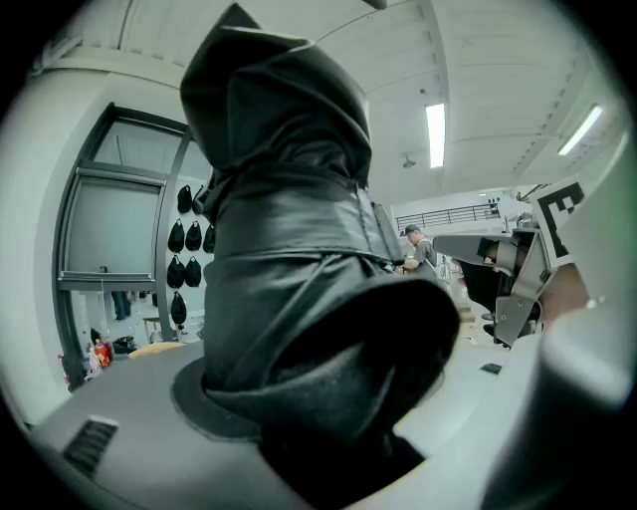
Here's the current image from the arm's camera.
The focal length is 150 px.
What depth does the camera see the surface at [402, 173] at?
2.461m.
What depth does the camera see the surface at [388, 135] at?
1.629m.
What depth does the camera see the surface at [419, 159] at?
1.978m.
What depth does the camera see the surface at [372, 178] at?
2.740m.
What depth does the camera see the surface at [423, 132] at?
1.440m.
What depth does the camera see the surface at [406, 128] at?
1.448m.
